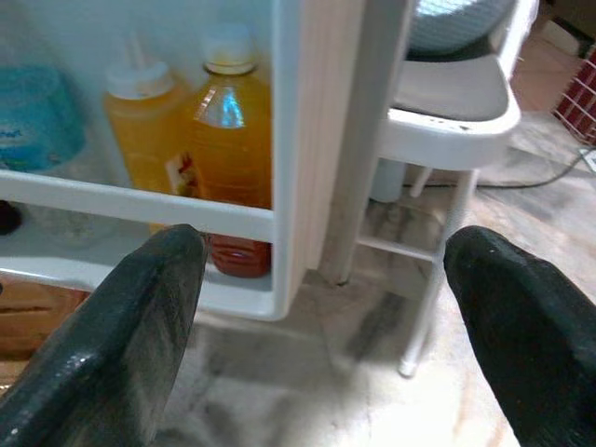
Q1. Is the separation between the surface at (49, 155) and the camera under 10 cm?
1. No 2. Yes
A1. 1.

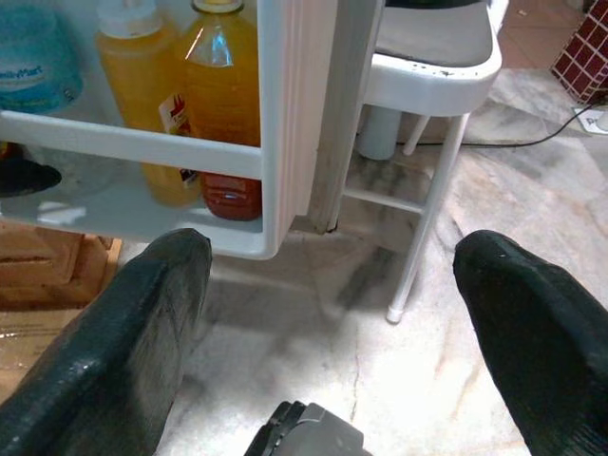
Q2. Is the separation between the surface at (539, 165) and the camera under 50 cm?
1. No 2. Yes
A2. 1.

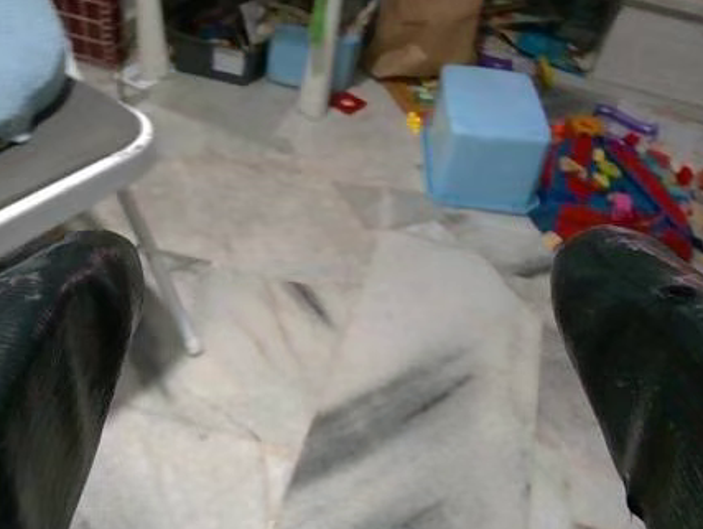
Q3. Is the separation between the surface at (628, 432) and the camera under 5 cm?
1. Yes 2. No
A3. 2.

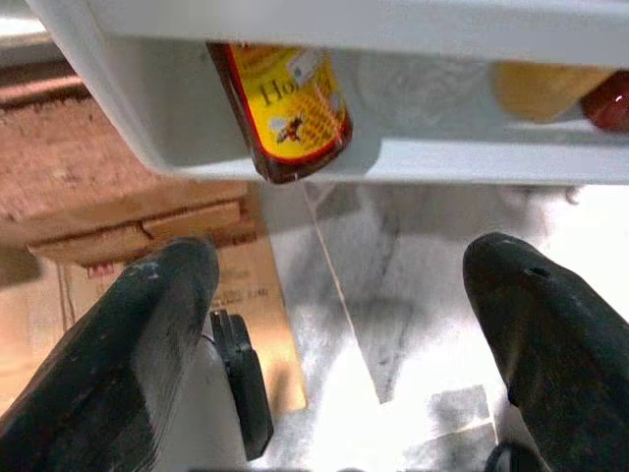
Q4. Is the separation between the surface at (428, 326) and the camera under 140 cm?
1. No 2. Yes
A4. 2.

